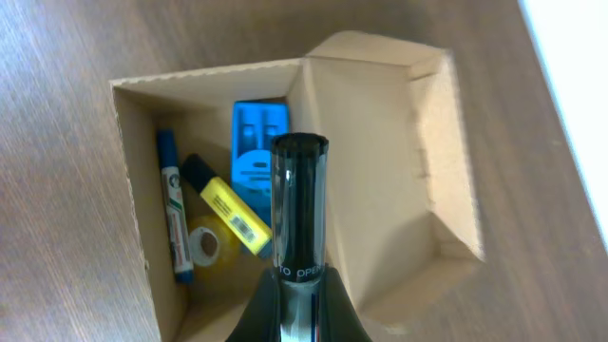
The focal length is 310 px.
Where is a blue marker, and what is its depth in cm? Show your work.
Position in the image: (165, 142)
Edge pixels: (163, 131), (185, 282)
Apparent size = √((185 - 163)² + (282 - 131)²) = 153 px
Physical size ≈ 13.9 cm
Distance from the camera = focal length · physical size / apparent size = 310 · 13.9 / 153 = 28.2 cm
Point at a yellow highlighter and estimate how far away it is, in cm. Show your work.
Position in the image: (237, 215)
Edge pixels: (218, 216), (238, 197)
Apparent size = √((238 - 218)² + (216 - 197)²) = 28 px
Physical size ≈ 2.4 cm
Distance from the camera = focal length · physical size / apparent size = 310 · 2.4 / 28 = 26.6 cm
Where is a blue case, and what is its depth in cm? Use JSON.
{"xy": [260, 119], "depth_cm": 30.0}
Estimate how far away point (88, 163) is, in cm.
28.9
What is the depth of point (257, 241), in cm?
26.4
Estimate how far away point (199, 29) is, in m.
0.311
